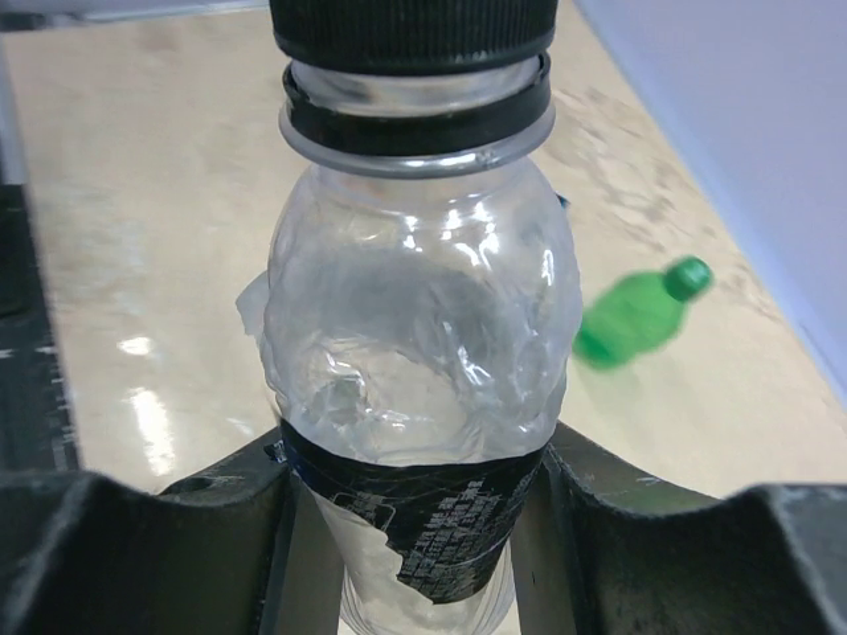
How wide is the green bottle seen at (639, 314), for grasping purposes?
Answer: 0.063 m
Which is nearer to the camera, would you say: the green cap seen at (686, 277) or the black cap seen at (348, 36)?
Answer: the black cap
